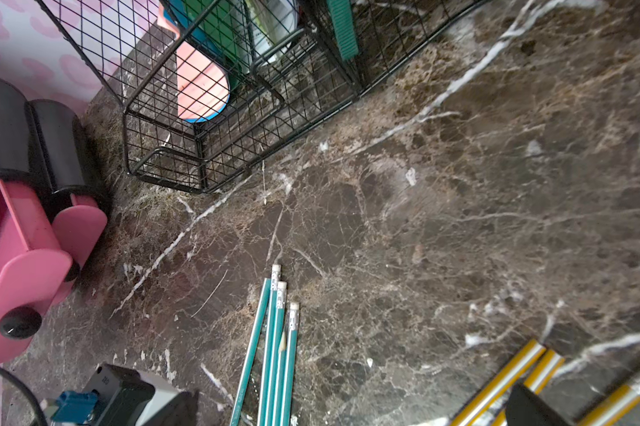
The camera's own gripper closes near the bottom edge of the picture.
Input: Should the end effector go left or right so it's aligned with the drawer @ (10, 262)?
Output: Left.
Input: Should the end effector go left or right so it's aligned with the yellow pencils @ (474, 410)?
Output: Right.
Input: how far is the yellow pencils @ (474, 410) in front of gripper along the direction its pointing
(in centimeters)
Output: About 4.5cm.
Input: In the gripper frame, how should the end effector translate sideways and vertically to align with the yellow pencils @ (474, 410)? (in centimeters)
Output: 7.2cm right; 6.2cm down.
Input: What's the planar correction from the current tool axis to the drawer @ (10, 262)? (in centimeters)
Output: 30.6cm left; 4.5cm down.
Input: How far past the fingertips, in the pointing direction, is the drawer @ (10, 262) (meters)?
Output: About 0.166m.
